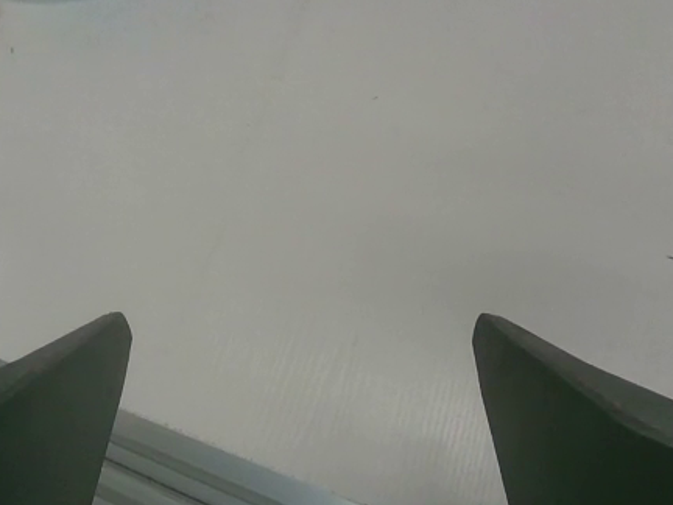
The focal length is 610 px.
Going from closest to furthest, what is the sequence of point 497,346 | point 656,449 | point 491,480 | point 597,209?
point 656,449, point 497,346, point 491,480, point 597,209

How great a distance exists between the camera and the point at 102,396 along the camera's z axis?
0.420 ft

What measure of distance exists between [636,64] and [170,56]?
0.36 metres

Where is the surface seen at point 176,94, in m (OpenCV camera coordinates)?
(-0.132, -0.132, 0.498)

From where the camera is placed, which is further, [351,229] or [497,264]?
[351,229]

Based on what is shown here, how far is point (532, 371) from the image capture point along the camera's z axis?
11.3 centimetres

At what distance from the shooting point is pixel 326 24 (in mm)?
477

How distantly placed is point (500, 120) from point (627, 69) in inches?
3.27

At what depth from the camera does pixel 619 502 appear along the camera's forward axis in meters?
0.08

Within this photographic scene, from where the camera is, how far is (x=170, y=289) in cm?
43.7

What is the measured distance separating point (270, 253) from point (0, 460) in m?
0.34

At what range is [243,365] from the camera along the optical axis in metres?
0.40

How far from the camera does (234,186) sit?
0.45m

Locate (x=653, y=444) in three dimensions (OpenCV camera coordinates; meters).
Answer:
(0.038, 0.023, 0.075)

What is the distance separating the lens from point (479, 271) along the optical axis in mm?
377

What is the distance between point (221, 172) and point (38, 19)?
0.968 ft

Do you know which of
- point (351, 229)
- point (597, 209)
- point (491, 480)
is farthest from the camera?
point (351, 229)

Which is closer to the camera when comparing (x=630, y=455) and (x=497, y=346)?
(x=630, y=455)

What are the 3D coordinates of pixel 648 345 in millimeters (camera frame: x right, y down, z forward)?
(170, 50, 337)

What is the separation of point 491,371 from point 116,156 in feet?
1.41

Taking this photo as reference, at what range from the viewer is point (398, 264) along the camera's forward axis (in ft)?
1.29

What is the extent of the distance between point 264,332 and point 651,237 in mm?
242

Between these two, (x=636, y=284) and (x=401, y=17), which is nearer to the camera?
(x=636, y=284)
